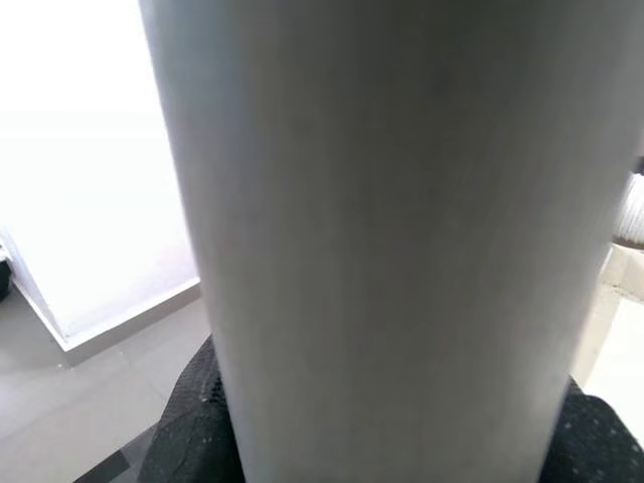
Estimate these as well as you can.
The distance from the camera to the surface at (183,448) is 6 cm.
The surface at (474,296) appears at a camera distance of 5 cm.
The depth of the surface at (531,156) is 5 cm.
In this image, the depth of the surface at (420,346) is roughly 5 cm.
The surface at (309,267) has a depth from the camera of 5 cm.
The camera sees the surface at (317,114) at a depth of 5 cm.
